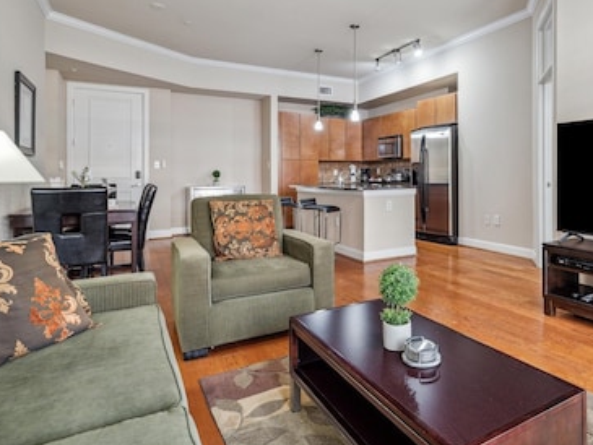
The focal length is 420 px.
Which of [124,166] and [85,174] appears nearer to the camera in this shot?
[85,174]

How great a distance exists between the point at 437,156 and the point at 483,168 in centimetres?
84

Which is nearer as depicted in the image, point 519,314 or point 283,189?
point 519,314

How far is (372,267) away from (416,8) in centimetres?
300

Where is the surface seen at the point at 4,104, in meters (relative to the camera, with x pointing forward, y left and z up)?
(3.67, 2.17, 0.92)

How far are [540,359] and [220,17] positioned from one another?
15.8ft

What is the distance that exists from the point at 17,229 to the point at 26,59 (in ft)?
5.34

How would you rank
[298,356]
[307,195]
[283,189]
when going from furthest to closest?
1. [283,189]
2. [307,195]
3. [298,356]

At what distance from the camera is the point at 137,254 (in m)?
4.24

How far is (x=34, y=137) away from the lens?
474 centimetres

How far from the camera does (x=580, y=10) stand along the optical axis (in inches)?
110

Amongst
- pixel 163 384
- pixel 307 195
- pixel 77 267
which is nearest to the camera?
pixel 163 384

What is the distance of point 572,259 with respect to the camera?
8.52 ft

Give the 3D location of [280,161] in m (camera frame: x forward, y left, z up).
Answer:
(7.87, 0.22, 1.15)

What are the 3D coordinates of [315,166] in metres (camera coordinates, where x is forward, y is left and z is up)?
(8.18, -0.45, 1.11)

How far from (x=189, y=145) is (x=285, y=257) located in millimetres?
5165

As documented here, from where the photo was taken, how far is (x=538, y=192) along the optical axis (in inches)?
163

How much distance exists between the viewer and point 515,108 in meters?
4.56

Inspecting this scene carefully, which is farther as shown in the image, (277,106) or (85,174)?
(277,106)

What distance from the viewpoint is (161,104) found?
7.24 meters

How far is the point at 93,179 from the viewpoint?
6933 millimetres

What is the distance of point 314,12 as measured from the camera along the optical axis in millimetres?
4714

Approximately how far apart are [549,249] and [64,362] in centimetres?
281
